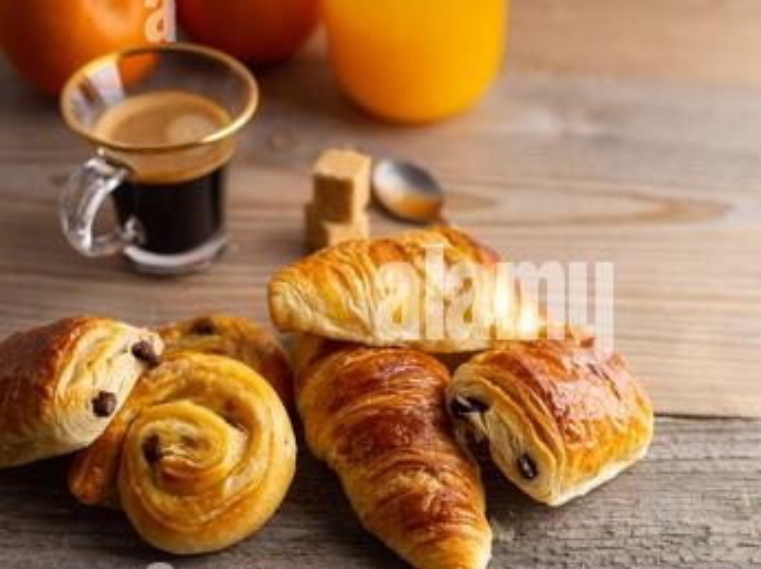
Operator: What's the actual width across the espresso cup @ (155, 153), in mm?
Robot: 56 mm
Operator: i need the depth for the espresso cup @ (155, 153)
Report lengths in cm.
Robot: 66.9 cm
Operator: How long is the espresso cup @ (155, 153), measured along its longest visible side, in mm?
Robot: 78 mm
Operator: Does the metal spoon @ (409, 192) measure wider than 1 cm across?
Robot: yes
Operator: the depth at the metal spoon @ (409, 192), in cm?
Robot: 74.5 cm
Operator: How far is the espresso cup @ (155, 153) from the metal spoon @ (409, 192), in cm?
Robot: 11.0 cm
